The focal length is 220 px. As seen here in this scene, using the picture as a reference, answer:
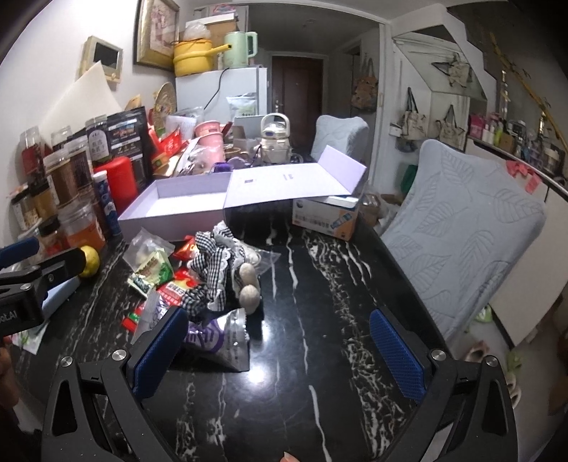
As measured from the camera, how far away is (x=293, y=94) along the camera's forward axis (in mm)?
3432

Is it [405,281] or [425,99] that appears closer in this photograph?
[405,281]

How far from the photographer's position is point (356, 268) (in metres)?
0.328

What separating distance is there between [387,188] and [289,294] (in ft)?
7.161

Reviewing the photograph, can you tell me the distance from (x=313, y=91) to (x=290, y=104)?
48.3 centimetres

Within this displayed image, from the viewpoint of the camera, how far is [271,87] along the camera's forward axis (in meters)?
3.363

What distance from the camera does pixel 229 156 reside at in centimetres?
68.0

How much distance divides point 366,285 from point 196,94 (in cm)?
122.1

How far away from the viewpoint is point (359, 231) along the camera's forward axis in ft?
1.377

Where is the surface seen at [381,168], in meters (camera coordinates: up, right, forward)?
(0.630, 0.971, 1.987)

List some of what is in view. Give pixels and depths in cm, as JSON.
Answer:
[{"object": "doll", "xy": [215, 269], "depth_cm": 23.0}, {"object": "small carton", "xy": [325, 216], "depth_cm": 39.0}, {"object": "box lid", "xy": [294, 184], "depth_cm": 42.0}]

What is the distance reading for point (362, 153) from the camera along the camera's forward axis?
68.7 centimetres

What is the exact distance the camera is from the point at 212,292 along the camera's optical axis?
22.1cm

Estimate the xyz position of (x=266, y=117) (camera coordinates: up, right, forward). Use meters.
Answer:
(0.371, -0.056, 0.650)

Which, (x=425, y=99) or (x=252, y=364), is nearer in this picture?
(x=252, y=364)

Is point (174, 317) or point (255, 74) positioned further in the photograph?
point (255, 74)

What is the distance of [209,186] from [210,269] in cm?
37.0

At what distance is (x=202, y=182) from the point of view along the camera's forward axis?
21.24 inches
